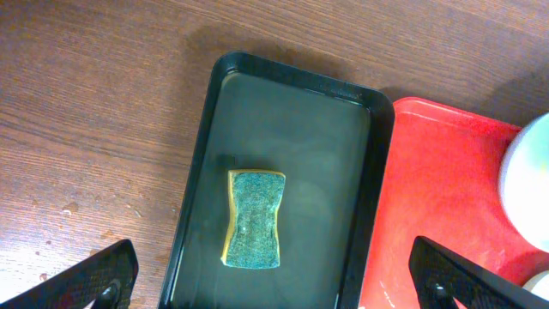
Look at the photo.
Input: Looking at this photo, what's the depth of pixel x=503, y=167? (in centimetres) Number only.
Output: 33.5
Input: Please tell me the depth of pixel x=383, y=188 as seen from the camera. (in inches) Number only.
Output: 12.8
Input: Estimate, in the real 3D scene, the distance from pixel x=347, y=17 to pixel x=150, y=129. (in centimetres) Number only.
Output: 25.7
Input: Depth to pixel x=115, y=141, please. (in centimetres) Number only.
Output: 27.6
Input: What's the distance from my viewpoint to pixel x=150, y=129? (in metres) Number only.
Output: 0.283
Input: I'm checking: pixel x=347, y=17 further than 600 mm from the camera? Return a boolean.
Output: False
